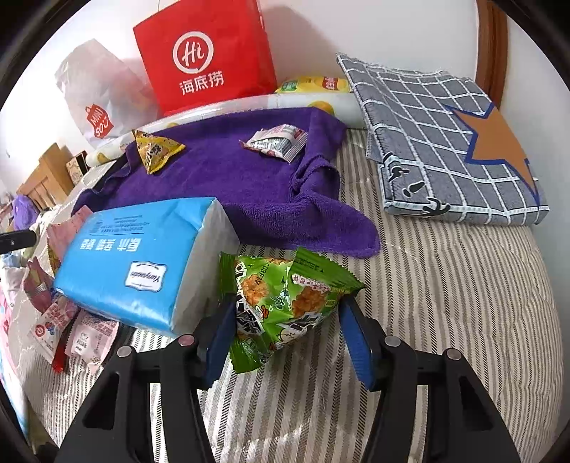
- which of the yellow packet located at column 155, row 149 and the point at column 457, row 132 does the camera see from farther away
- That's the yellow packet located at column 155, row 149.
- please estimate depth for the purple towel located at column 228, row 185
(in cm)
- Looks like 21.9 centimeters.
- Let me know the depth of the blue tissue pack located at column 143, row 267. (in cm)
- Approximately 9.8 centimeters.
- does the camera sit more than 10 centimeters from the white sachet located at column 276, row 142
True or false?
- true
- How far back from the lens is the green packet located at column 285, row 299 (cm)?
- It's roughly 9.3 centimeters from the lens.
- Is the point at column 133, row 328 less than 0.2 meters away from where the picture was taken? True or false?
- true
